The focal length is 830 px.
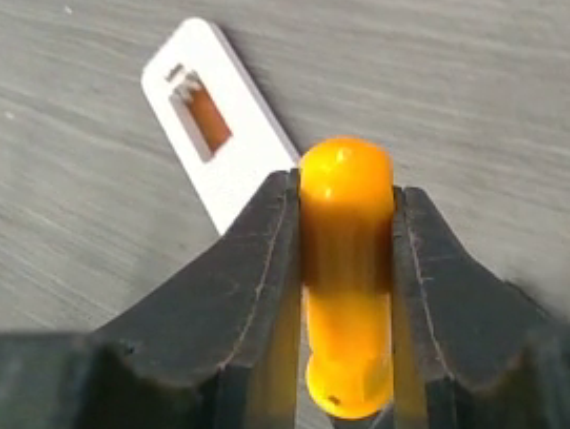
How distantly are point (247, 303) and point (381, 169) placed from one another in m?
0.047

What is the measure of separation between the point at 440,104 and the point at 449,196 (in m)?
0.038

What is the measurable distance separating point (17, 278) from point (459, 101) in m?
0.278

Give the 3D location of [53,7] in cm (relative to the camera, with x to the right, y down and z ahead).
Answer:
(-13.7, -12.3, 49.0)

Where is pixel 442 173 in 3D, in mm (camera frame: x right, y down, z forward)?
(62, -16, 323)

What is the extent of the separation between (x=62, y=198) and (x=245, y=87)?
14.6 centimetres

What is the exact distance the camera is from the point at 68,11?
18.87 inches

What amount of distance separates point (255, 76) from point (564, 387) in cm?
36.2

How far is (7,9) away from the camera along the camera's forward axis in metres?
0.518

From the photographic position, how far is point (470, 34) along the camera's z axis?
1.051 feet

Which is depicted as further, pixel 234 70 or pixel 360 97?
pixel 234 70

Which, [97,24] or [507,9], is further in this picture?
[97,24]

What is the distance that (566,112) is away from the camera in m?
0.293

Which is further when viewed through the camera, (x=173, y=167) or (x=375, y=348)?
(x=173, y=167)

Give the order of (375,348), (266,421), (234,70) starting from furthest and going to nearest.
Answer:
(234,70) > (375,348) > (266,421)

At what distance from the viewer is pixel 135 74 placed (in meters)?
0.439

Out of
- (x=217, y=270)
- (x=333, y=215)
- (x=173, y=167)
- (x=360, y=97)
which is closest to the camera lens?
(x=217, y=270)

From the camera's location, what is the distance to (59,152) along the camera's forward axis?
18.45 inches

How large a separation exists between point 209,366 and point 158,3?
0.388 m

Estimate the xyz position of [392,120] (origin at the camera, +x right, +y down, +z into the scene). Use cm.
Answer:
(4.5, -3.9, 33.9)

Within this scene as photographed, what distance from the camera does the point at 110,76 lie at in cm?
45.0

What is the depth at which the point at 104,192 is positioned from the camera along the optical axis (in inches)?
17.44

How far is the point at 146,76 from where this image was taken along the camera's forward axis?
0.411 meters
